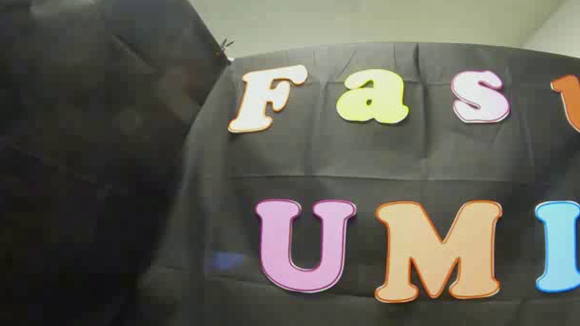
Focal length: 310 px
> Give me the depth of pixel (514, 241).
approx. 0.597m
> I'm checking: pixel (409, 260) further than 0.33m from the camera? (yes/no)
yes
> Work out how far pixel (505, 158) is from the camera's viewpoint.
approx. 0.692m
